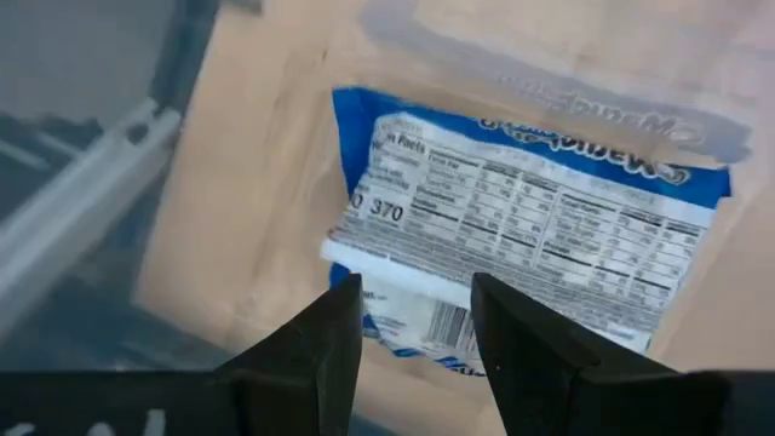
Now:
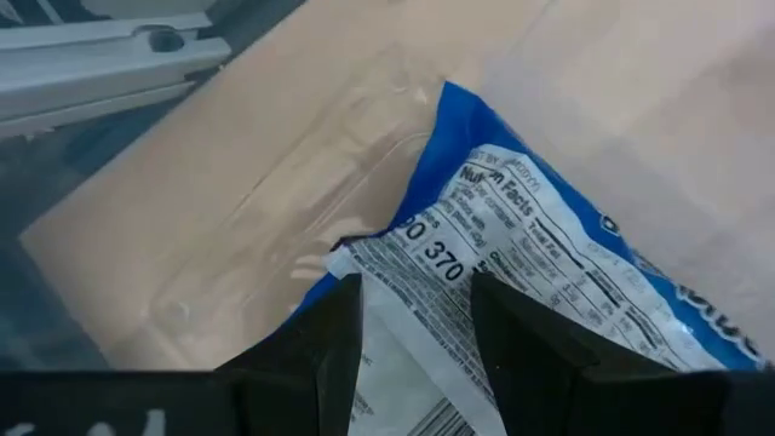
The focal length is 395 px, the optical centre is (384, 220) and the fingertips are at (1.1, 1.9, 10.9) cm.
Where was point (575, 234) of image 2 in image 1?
[463, 145]
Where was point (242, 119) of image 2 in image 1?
[214, 156]
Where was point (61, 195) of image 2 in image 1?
[137, 268]
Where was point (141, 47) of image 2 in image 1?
[126, 146]
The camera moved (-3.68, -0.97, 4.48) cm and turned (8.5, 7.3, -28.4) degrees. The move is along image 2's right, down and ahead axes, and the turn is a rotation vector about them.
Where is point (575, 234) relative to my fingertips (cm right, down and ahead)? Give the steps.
Same point in image 1: (463, 145)
Lens distortion: small
Corrected for the turn = (463, 145) rotated by (-8.5, -7.3, 28.4) degrees = (424, 236)
Parallax in x = 424 - 575 = -151 px
Pixels from centre = 424 - 384 = 40 px
Depth = (focal length * move right - pixels from centre * move ahead) / parallax = (395 * (-3.68) - 40 * 4.48) / (-151) = (-1453.6 - 179.2) / (-151) = -1632.8 / (-151) = 10.8 cm
Right of the camera = (x - centre x) * depth / focal length = (575 - 384) * 10.8 / 395 = 5.2 cm
Down from the camera = (y - centre y) * depth / focal length = (234 - 220) * 10.8 / 395 = 0.4 cm
From the fingertips = (right, down, depth) - fingertips = (5.2, 0.4, 10.8) - (1.1, 1.9, 10.9) = (4.1, -1.5, -0.1) cm
Between the fingers? maybe
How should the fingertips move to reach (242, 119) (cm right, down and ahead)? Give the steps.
Same point in image 1: (214, 156)
Lens distortion: small
Corrected for the turn = (214, 156) rotated by (-8.5, -7.3, 28.4) degrees = (198, 123)
Parallax in x = 198 - 242 = -44 px
Pixels from centre = 198 - 384 = -186 px
Depth = (focal length * move right - pixels from centre * move ahead) / parallax = (395 * (-3.68) - (-186) * 4.48) / (-44) = (-1453.6 - (-833.28)) / (-44) = -620.32 / (-44) = 14.1 cm
Right of the camera = (x - centre x) * depth / focal length = (242 - 384) * 14.1 / 395 = -5.1 cm
Down from the camera = (y - centre y) * depth / focal length = (119 - 220) * 14.1 / 395 = -3.6 cm
From the fingertips = (right, down, depth) - fingertips = (-5.1, -3.6, 14.1) - (1.1, 1.9, 10.9) = (-6.2, -5.5, 3.2) cm
Between the fingers? no
